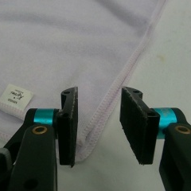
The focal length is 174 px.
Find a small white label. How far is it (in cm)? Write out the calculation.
Location: (15, 96)
Edges: (11, 106), (21, 87)
Apparent span = sqrt((21 - 11)^2 + (106 - 87)^2) = 21 px
Actual span: about 2.1 cm
Distance = focal length * actual span / apparent span = 174 * 2.1 / 21 = 17.4 cm
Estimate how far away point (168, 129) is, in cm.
6.8
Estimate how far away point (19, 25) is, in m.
0.24
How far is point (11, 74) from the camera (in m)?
0.18
